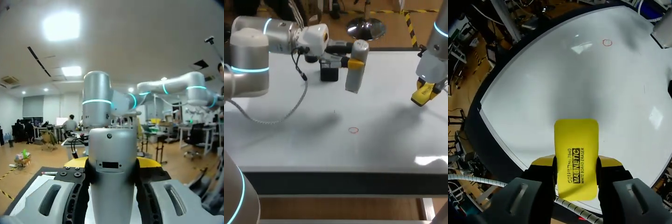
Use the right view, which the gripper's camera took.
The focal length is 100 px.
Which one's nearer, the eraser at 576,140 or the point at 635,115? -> Pretty sure it's the eraser at 576,140.
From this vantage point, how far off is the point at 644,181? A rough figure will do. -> Close to 0.15 m.
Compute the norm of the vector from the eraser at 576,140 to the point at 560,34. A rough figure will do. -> Looks like 0.27 m.
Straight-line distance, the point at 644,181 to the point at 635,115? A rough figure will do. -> Roughly 0.22 m in a straight line.
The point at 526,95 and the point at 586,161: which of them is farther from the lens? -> The point at 526,95 is deeper.
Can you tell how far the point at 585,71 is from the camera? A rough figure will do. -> That's 0.20 m.
